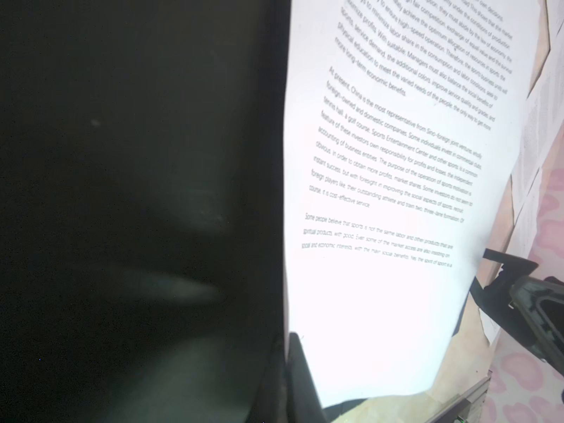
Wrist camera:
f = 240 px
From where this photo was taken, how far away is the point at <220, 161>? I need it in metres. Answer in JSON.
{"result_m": 0.087}
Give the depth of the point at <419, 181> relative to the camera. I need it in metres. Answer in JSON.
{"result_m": 0.150}
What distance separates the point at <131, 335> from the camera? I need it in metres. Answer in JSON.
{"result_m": 0.082}
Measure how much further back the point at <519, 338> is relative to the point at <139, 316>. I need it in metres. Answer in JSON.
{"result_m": 0.108}
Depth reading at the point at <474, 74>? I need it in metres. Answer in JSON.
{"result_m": 0.161}
